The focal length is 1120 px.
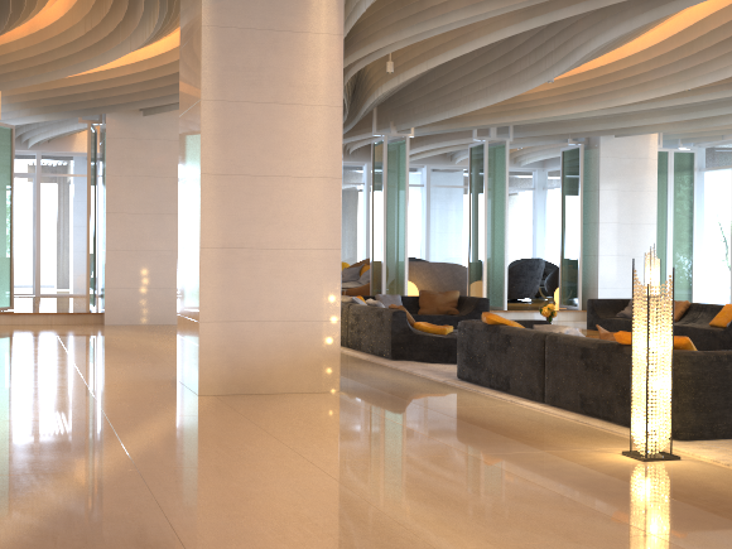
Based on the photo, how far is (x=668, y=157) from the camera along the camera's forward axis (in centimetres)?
2233

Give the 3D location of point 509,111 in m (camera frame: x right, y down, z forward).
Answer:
(2.41, -2.74, 18.92)

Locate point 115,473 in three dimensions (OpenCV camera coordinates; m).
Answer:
(-1.36, 1.08, 6.04)

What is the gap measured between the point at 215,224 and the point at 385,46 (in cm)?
380

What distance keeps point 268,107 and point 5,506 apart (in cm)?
510

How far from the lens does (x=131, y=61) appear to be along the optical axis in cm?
1589

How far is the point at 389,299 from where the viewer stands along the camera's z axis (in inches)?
671

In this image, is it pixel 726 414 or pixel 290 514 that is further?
pixel 726 414

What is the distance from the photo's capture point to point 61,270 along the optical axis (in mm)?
25752

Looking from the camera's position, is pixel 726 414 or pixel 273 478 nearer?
pixel 273 478

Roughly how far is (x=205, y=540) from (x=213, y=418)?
11.5 feet

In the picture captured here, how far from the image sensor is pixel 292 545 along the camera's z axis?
4599 mm

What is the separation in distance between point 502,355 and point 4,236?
11841mm

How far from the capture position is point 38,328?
17532 millimetres

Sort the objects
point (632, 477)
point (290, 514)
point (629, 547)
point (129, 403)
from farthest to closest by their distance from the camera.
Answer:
1. point (129, 403)
2. point (632, 477)
3. point (290, 514)
4. point (629, 547)

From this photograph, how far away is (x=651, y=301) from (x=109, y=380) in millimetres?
5579

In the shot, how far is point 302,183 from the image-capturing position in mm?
9679

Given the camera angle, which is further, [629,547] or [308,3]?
[308,3]

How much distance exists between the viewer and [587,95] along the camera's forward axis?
17116 millimetres

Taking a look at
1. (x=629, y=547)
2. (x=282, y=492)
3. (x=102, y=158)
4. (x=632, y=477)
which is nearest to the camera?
(x=629, y=547)

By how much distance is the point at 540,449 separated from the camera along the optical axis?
700cm

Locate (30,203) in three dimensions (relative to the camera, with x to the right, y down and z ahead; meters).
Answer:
(-7.69, -1.62, 25.50)

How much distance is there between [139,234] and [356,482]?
44.1 feet
